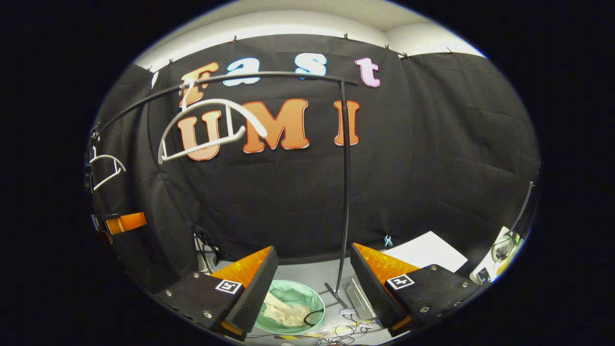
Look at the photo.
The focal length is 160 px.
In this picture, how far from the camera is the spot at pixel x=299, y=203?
100.4 cm
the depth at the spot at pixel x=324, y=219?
108.5 cm
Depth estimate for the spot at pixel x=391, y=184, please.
109.2 cm
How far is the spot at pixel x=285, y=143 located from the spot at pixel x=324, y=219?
66.6 cm
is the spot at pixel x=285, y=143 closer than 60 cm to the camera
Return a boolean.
false
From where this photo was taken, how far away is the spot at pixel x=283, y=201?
98.2 cm
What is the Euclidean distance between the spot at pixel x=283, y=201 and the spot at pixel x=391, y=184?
83.9 cm
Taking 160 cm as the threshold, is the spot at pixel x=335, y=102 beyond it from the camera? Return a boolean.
false
